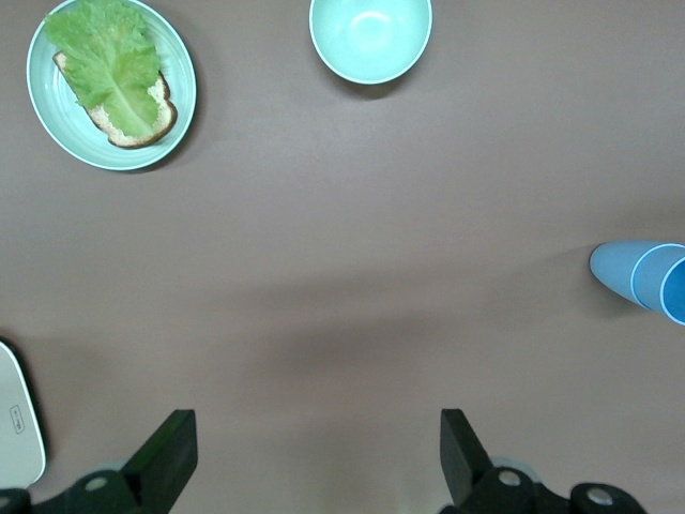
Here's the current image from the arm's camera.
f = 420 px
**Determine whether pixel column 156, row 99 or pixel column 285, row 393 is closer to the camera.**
pixel column 156, row 99

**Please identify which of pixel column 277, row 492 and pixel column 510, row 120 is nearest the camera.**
pixel column 510, row 120

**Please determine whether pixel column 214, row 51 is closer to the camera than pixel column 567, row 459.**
Yes.

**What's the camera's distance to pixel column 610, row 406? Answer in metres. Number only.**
0.606

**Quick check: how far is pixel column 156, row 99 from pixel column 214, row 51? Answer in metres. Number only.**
0.092

